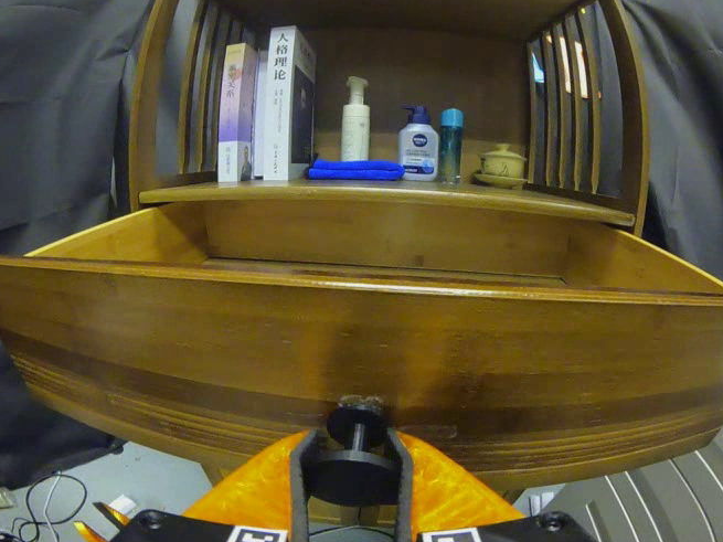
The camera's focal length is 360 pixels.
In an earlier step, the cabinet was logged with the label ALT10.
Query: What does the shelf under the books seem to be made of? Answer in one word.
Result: Wood
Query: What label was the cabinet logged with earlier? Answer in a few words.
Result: The label ALT10
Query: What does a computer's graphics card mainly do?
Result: It processes and produces the images shown on the screen.
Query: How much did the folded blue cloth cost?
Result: I can't tell the price of the cloth from the photo.
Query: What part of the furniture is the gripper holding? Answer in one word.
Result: Knob
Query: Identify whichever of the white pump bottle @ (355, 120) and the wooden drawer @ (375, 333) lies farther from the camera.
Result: The white pump bottle
